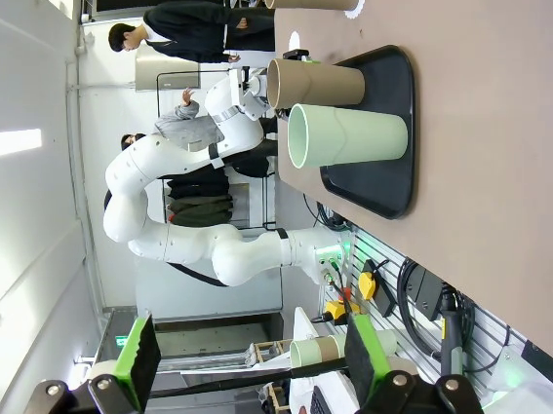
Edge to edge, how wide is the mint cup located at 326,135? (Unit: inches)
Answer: 2.9 inches
